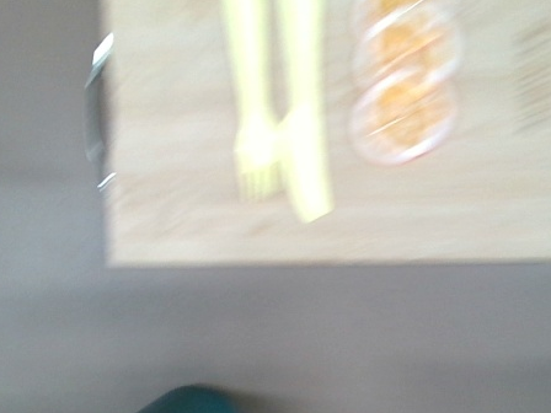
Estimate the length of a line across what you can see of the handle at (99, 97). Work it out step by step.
Actual span ~ 11.3 cm
Endpoints: (98, 46), (101, 190)
Span in pixels = sqrt((101 - 98)**2 + (190 - 46)**2) = 144 px
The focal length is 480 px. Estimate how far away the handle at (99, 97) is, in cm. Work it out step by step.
Depth = focal length * actual span / span in pixels = 480 * 11.3 / 144 = 37.7 cm
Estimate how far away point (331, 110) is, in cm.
33.2
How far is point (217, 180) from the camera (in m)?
0.348
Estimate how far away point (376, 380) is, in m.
0.351
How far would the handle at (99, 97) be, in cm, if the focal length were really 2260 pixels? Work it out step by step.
Depth = focal length * actual span / span in pixels = 2260 * 11.3 / 144 = 177.3 cm
